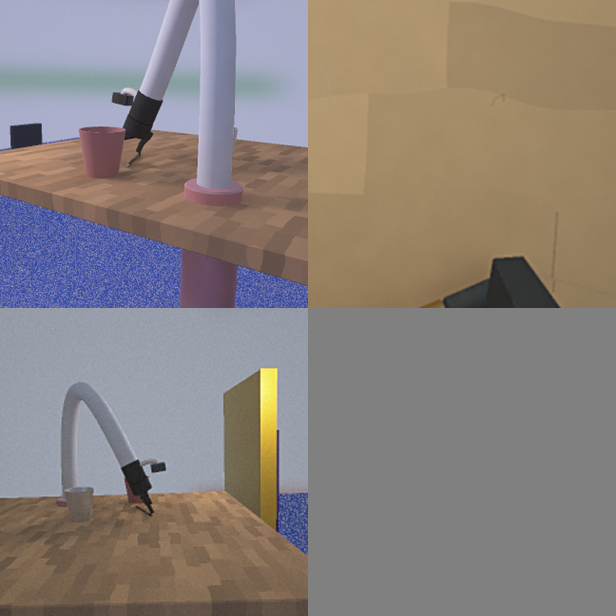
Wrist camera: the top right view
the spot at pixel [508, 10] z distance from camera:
123 millimeters
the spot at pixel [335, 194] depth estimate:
112 millimeters
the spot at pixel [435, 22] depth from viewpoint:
119 millimeters
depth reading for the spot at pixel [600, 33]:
128 millimeters
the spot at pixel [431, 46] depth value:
118 millimeters
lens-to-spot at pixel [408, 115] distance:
117 millimeters
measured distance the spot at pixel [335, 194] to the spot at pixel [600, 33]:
75 millimeters
